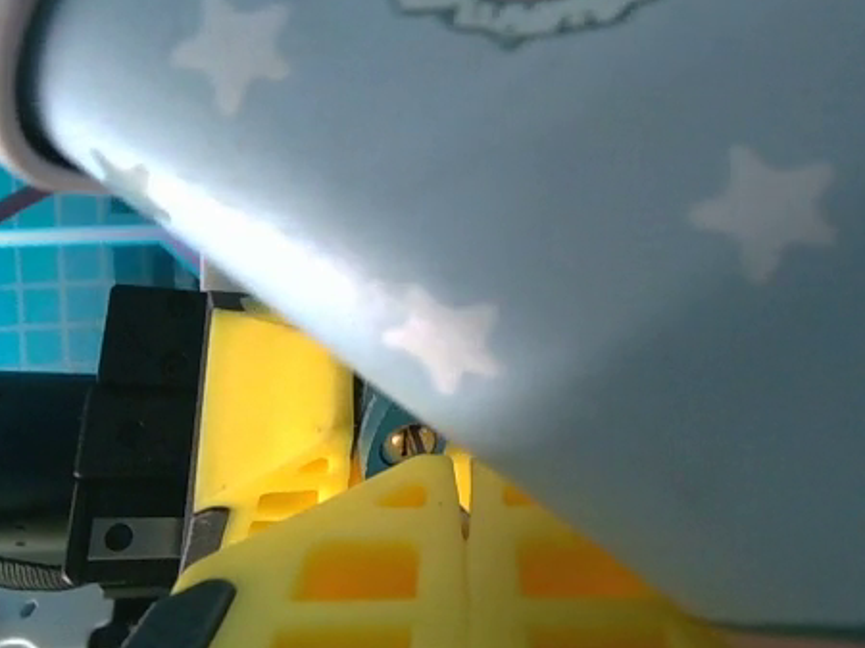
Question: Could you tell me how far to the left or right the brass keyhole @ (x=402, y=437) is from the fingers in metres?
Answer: 0.010m to the left

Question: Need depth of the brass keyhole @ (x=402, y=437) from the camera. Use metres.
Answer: 0.114m

